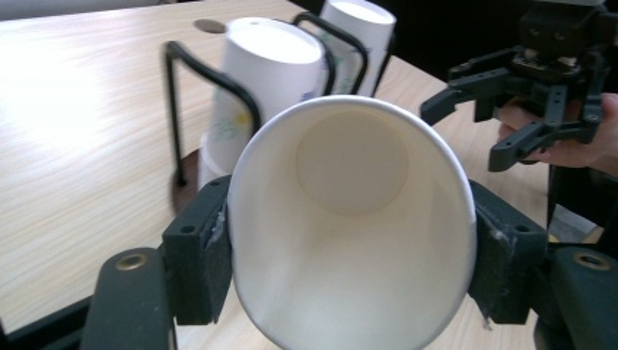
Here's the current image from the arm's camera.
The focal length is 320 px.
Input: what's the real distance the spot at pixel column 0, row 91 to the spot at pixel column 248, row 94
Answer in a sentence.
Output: The Euclidean distance from the spot at pixel column 0, row 91 to the spot at pixel column 248, row 94 measures 10.9 in.
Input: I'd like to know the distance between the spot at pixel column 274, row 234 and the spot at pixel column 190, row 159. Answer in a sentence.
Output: Measured in 3D, the distance from the spot at pixel column 274, row 234 to the spot at pixel column 190, row 159 is 7.5 in.
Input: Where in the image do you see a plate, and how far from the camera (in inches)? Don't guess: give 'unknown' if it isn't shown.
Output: unknown
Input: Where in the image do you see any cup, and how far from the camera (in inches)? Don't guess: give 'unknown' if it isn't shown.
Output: column 350, row 219, 4.8 in
